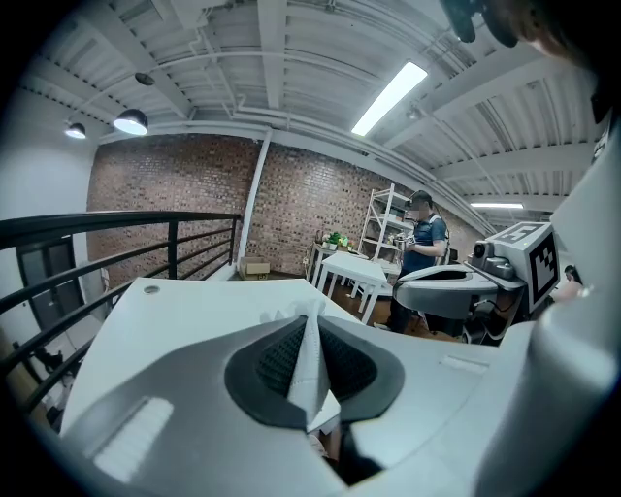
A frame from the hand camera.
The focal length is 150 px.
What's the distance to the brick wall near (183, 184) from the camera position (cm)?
205.9
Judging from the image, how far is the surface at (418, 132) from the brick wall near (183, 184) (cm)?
379.7
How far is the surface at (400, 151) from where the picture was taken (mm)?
2352
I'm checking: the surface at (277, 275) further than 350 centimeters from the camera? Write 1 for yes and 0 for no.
0
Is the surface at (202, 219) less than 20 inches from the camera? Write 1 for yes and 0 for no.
0
